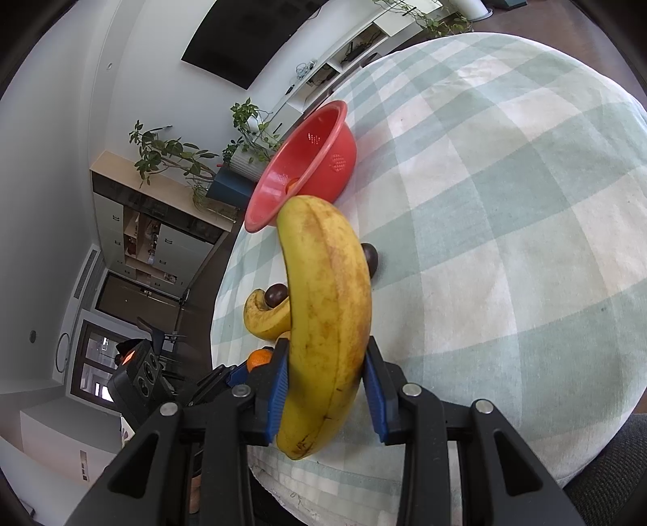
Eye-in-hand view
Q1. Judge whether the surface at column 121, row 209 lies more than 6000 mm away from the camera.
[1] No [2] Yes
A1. [1]

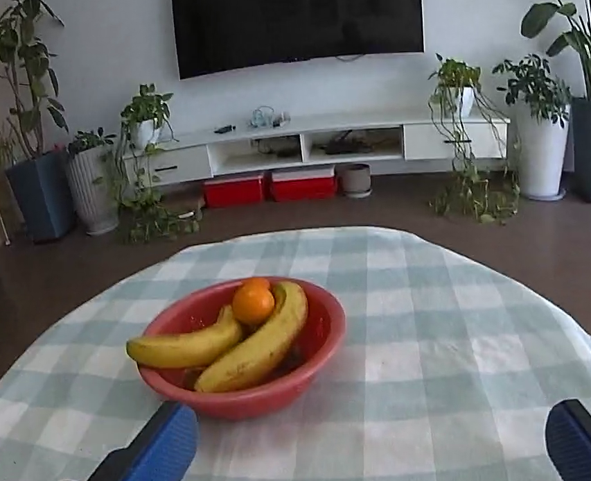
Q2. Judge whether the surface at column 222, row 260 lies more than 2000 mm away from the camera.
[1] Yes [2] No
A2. [2]

